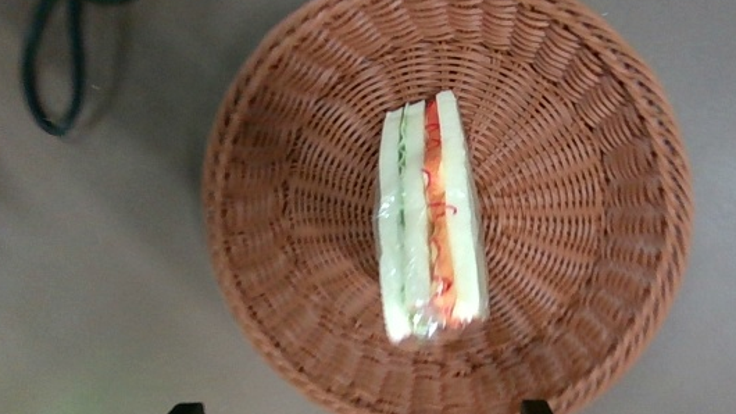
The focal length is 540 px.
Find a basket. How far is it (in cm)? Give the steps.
Pixel: (575, 146)
Edge pixels: (224, 291), (671, 112)
Span in pixels = sqrt((671 - 224)^2 + (291 - 112)^2) = 482 px
True span ≈ 28.8 cm
Depth = focal length * true span / span in pixels = 540 * 28.8 / 482 = 32.3 cm
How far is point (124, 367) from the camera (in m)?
0.43
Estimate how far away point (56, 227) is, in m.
0.41
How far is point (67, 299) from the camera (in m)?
0.42
